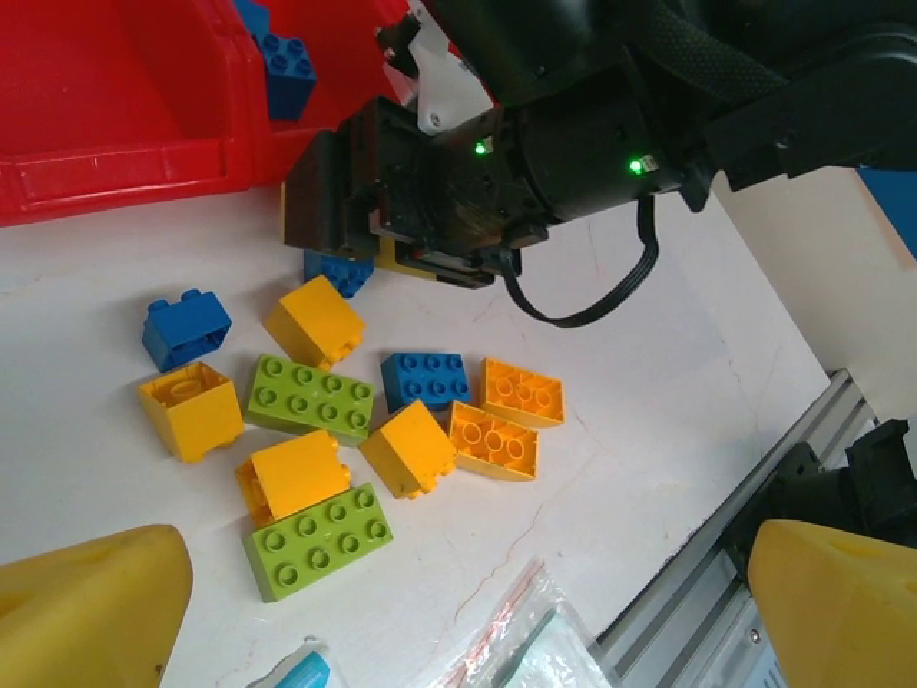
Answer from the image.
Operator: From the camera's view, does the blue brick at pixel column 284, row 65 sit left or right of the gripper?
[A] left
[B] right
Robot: [A]
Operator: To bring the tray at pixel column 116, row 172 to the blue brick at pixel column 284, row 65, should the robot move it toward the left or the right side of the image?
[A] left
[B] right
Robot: [B]
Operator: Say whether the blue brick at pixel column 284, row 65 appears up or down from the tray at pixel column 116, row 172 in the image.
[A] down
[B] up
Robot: [B]
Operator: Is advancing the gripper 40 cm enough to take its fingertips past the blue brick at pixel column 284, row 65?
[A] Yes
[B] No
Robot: [A]
